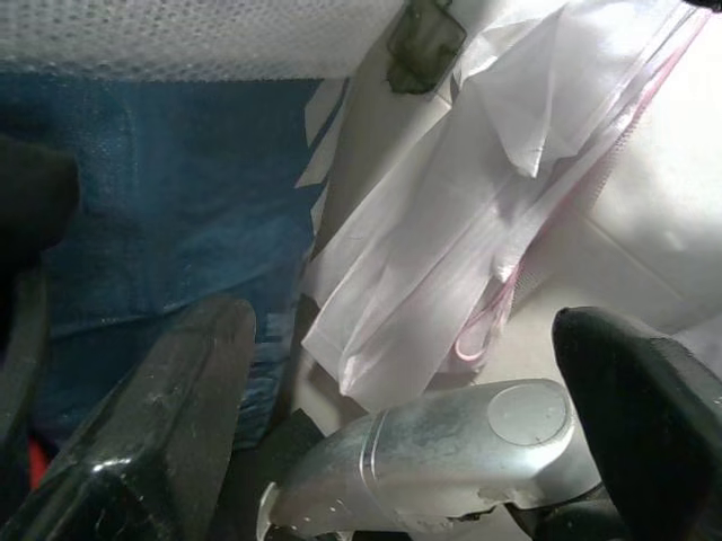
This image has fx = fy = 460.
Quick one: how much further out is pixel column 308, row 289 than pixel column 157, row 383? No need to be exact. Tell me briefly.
I'd say 558 millimetres.
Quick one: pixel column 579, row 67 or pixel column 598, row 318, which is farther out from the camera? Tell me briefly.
The more distant is pixel column 579, row 67.
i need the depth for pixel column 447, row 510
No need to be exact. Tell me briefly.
Roughly 332 millimetres from the viewpoint.
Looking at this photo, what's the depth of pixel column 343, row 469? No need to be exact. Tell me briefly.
Somewhere near 384 millimetres.
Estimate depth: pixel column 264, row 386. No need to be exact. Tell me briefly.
It's roughly 698 millimetres from the lens.
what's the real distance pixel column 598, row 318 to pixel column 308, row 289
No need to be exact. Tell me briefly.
Looks like 550 millimetres.
